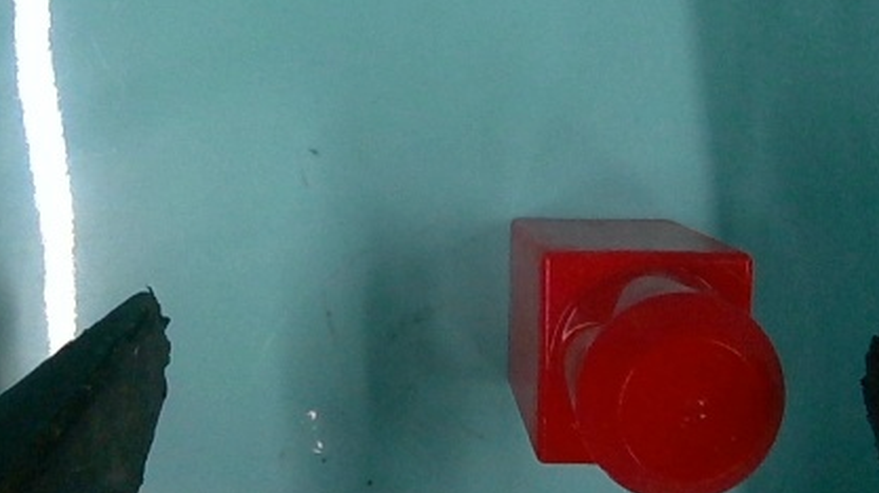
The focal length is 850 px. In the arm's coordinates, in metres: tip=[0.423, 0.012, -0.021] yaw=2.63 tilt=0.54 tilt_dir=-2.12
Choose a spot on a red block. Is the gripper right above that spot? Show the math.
Red block: pixel (639, 340)
Where the gripper would land: (484, 264)
Offset right in the image ≈ 0.014 m
Offset up in the image ≈ 0.000 m
Image right, in the arm's axes = (cos(yaw), sin(yaw)) = (cos(2.63), sin(2.63)) = (-0.872, 0.490)
Image up, in the arm's axes = (-sin(yaw), cos(yaw)) = (-0.490, -0.872)
Move = offset right × image right + offset up × image up = 0.014 × (-0.872, 0.490) + 0.000 × (-0.490, -0.872) = (-0.012, 0.007) m
Target = tip + move = (0.423, 0.012) + (-0.012, 0.007) = (0.411, 0.019) m
Length of the move = √((-0.012)² + 0.007²) = 0.014 m
Lined up (within 0.02 m)? 0.014 < 0.02, so yes
